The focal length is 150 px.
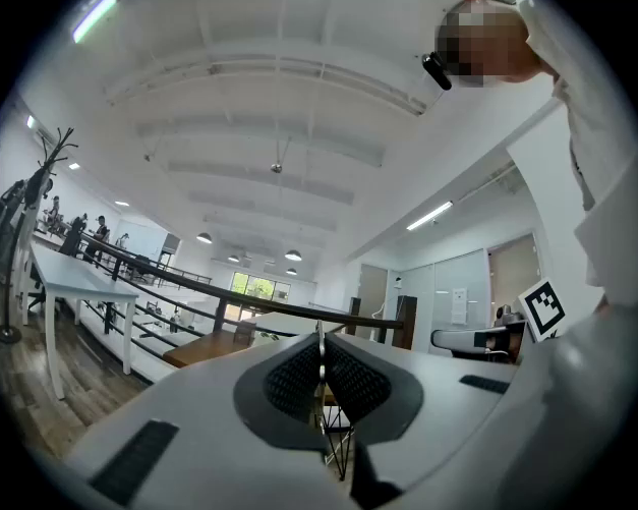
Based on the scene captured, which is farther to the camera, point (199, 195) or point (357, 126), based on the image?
point (199, 195)

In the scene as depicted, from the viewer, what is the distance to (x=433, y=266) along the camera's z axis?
3.154 m

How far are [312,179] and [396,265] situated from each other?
3400mm

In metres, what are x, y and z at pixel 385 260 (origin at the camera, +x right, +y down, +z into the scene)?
(1.967, 0.149, 4.364)

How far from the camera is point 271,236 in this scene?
6079 millimetres

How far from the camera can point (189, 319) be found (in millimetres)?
6437

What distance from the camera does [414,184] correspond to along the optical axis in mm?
1546

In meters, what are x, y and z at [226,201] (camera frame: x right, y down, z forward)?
(-3.227, -1.894, 4.762)

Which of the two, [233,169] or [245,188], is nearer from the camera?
[233,169]

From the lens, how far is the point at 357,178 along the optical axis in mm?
3315

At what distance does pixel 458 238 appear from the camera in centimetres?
252.6

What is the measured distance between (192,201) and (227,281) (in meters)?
3.906

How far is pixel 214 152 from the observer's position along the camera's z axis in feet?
9.780

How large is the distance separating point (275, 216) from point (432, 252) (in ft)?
15.665

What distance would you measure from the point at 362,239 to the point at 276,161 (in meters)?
2.659

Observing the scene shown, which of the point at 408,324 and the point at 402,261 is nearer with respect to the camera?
the point at 408,324

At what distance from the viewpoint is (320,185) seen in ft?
12.367

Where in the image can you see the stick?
(322, 374)
